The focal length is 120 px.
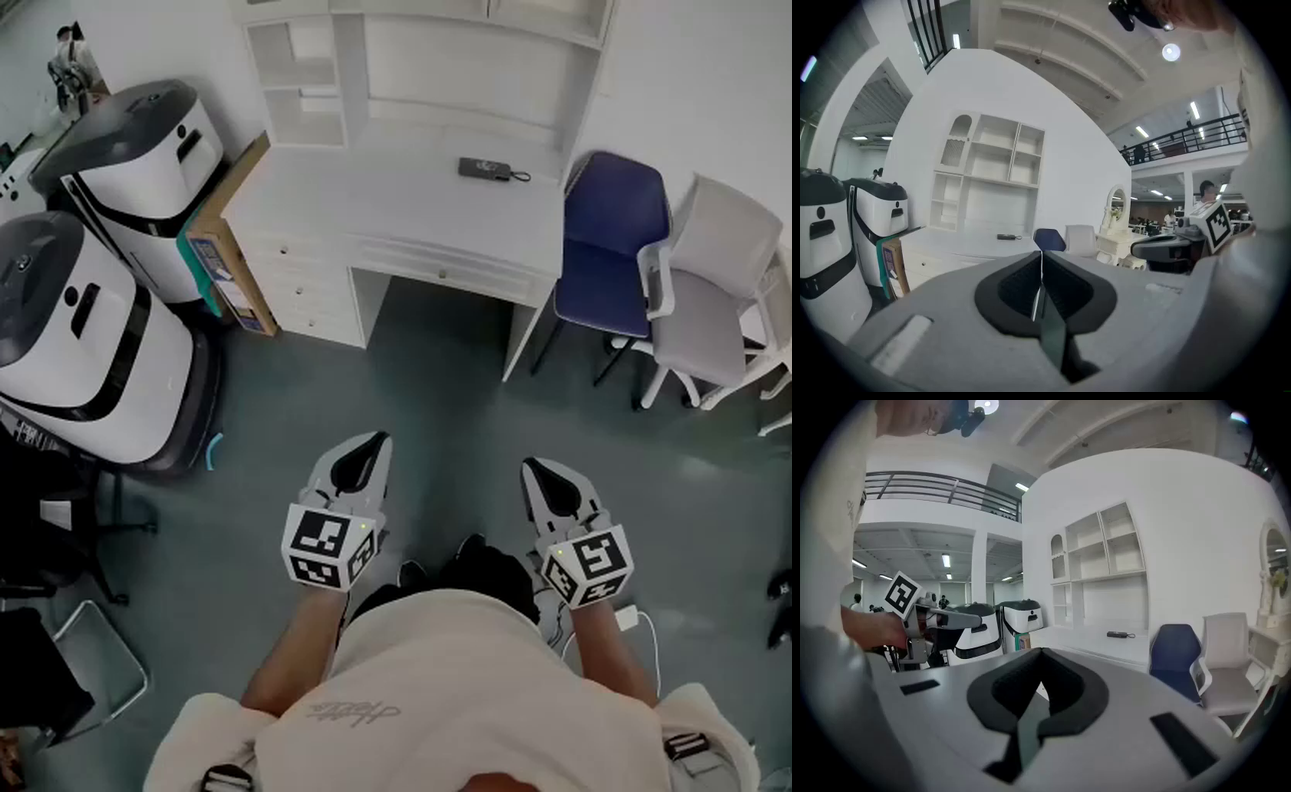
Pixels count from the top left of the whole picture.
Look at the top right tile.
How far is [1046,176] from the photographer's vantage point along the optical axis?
1393 mm

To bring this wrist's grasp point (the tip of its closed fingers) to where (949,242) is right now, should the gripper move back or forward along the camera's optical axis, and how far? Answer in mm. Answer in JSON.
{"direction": "forward", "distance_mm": 530}

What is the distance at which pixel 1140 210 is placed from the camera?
633.0 cm

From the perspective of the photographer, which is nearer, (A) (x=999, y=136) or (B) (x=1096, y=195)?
(A) (x=999, y=136)

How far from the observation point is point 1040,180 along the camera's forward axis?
1.12 meters

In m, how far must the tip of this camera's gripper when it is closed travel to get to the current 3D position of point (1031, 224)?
1.09

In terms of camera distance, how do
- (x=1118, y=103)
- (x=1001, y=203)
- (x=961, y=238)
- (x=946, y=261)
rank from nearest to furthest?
(x=946, y=261) → (x=961, y=238) → (x=1001, y=203) → (x=1118, y=103)

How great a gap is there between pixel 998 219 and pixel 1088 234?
3.897 ft

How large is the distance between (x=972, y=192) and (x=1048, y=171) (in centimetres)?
90.2

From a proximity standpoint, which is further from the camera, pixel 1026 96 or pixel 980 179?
pixel 1026 96

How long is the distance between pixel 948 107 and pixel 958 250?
1.65 metres

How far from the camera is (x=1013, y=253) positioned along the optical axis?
2.326 feet

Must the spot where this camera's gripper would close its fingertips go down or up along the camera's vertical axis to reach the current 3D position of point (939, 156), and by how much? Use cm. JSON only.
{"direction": "up", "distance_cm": 39.1}

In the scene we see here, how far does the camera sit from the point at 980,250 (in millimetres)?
654

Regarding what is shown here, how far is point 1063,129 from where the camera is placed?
1.51m

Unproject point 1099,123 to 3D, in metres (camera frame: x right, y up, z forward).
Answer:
(2.777, 3.539, 4.935)

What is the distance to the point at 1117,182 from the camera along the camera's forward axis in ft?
6.11

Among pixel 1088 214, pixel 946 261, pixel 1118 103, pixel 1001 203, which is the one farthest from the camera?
pixel 1118 103

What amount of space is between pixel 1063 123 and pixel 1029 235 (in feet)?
5.13

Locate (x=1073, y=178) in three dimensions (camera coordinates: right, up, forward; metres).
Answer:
(0.409, 0.220, 1.525)

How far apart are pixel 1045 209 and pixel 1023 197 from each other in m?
0.30

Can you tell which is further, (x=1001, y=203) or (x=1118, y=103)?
(x=1118, y=103)

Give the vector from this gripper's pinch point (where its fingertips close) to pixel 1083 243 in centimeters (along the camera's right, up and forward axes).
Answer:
(52.5, -60.7, 130.9)

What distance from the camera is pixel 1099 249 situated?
146.6 centimetres

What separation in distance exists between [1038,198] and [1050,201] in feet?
1.06

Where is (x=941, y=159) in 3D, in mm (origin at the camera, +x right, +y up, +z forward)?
(-900, 308, 810)

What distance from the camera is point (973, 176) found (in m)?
0.93
